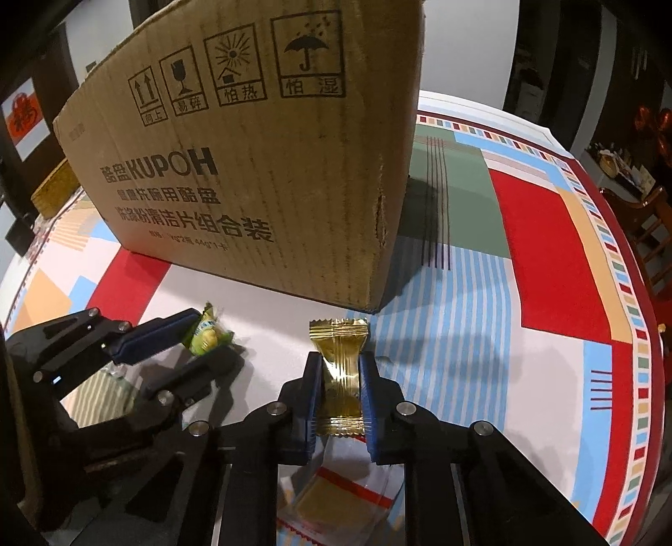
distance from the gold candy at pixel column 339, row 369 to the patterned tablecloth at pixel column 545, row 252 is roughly 19 cm
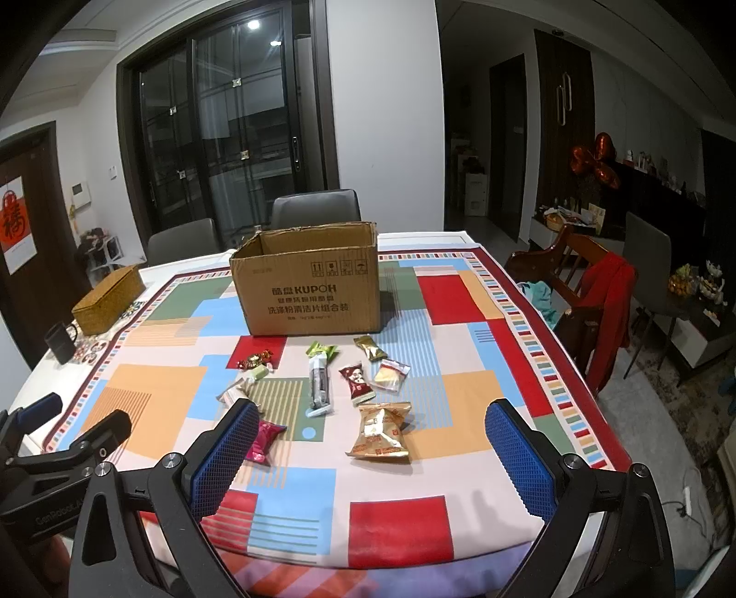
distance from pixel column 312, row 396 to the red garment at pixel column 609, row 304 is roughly 71 cm
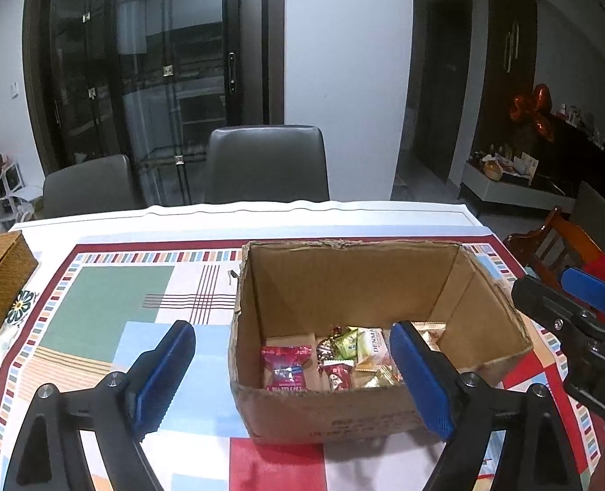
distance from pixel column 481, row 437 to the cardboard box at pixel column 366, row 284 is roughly 24 cm
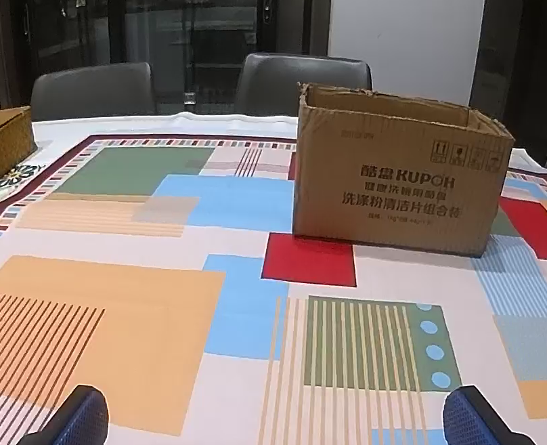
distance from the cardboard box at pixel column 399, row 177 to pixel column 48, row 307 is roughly 38 cm
